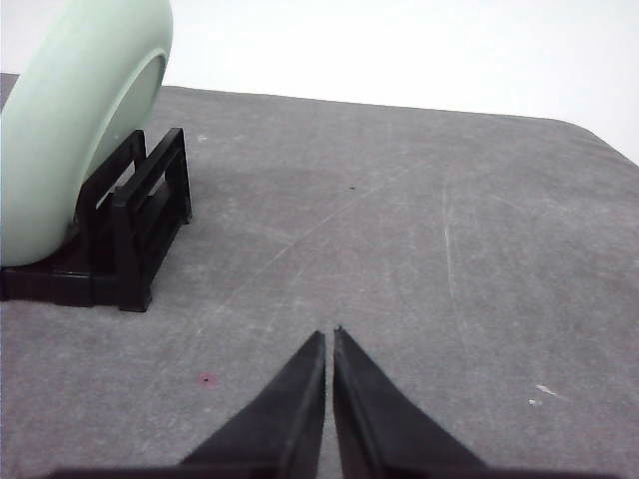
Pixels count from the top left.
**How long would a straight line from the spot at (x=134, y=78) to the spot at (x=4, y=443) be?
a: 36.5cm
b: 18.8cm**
b

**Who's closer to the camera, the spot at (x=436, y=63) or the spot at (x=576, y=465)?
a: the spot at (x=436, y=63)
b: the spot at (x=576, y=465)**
b

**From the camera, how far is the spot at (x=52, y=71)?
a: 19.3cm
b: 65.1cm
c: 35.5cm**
a

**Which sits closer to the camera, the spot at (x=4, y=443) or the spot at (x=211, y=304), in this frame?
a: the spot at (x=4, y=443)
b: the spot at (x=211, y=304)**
a

